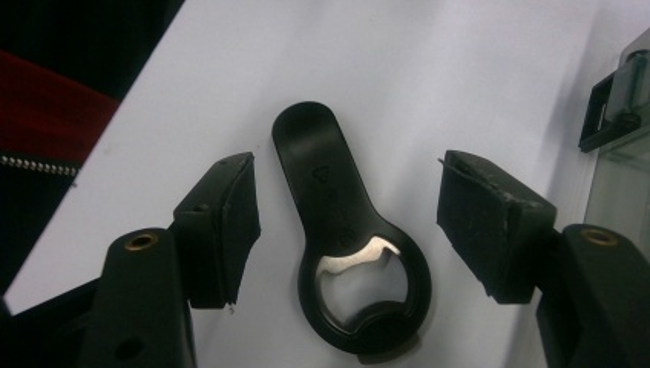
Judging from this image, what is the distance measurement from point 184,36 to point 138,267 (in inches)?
5.15

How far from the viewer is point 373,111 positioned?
0.457 feet

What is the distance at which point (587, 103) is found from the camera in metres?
0.13

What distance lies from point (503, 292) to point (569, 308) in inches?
0.56

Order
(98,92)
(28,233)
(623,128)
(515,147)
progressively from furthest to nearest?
(98,92)
(28,233)
(515,147)
(623,128)

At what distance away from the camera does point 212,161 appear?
13.9 cm

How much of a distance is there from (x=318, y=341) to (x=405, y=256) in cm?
4.3

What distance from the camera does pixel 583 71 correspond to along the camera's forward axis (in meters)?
0.14

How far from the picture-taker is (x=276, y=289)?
124mm

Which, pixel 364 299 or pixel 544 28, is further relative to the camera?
pixel 544 28

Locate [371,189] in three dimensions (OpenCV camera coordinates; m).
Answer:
(0.019, 0.002, 0.131)

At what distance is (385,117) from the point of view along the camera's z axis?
138 mm

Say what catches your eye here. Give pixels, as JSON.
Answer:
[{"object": "metal-lined ring", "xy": [348, 236]}]

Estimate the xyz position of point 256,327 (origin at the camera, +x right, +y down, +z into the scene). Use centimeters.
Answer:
(-2.5, 5.2, 12.1)

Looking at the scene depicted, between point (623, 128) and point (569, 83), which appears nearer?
point (623, 128)

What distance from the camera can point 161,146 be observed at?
143mm

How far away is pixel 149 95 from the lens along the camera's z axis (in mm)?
150

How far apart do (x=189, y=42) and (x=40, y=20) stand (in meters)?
0.09
